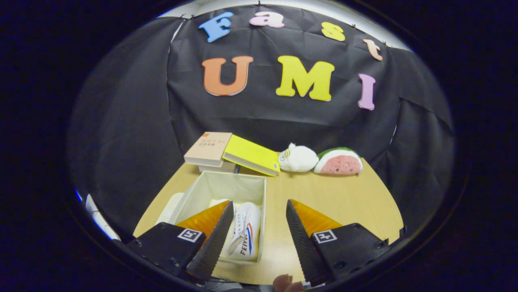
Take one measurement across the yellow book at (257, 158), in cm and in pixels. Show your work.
Real size ~ 25.8 cm
Endpoints: (226, 145), (279, 167)
Size in the image = sqrt((279 - 226)**2 + (167 - 145)**2) = 57 px
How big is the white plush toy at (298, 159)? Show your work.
Real size ~ 18.4 cm
Endpoints: (279, 154), (316, 164)
Size in the image = sqrt((316 - 279)**2 + (164 - 154)**2) = 38 px
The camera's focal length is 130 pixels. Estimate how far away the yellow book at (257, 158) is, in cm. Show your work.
Depth = focal length * real size / size in the image = 130 * 25.8 / 57 = 58.8 cm
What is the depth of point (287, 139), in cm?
77.7
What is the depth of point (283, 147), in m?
0.803
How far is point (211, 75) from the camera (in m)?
0.583
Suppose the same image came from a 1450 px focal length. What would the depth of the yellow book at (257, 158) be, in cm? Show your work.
Depth = focal length * real size / size in the image = 1450 * 25.8 / 57 = 656.3 cm
